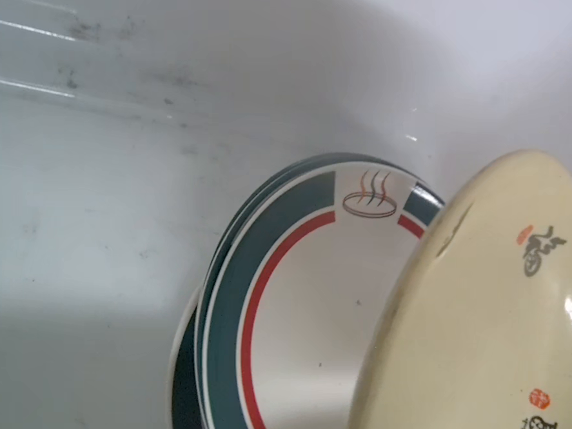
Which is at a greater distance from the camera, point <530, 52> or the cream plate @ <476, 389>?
Farther: point <530, 52>
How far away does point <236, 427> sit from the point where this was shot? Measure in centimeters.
Close to 18.2cm.
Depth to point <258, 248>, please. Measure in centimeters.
20.4cm from the camera.
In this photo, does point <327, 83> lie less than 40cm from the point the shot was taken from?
Yep.
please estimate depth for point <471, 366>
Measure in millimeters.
131mm or so.
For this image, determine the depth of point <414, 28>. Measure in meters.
0.232m or so.
